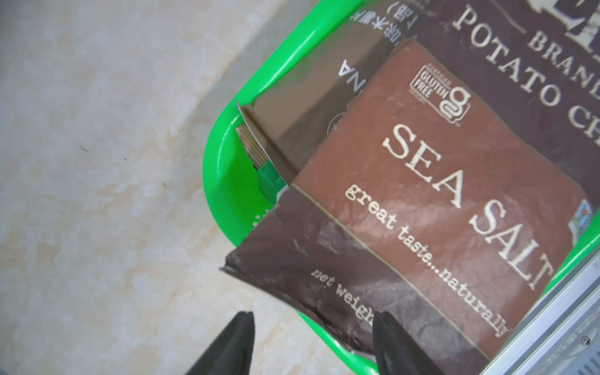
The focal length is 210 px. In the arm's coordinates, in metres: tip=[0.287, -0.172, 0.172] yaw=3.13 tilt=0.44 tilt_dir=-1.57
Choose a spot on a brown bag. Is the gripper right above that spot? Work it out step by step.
Brown bag: at (432, 215)
Going straight down, the gripper lands at: (307, 301)
Gap right in the image: about 0.066 m
Gap up in the image: about 0.041 m
Image right, in the arm's axes = (cos(yaw), sin(yaw)) = (cos(3.13), sin(3.13)) = (-1.000, 0.012)
Image up, in the arm's axes = (-sin(yaw), cos(yaw)) = (-0.012, -1.000)
Move = gap right * image right + gap up * image up = 0.066 * (-1.000, 0.012) + 0.041 * (-0.012, -1.000) = (-0.066, -0.040) m
Target = tip + move = (0.287, -0.172) + (-0.066, -0.040) = (0.221, -0.212) m
Length of the move = sqrt((-0.066)^2 + (-0.040)^2) = 0.077 m
Lined up (within 0.02 m)? 0.077 >= 0.02, so no
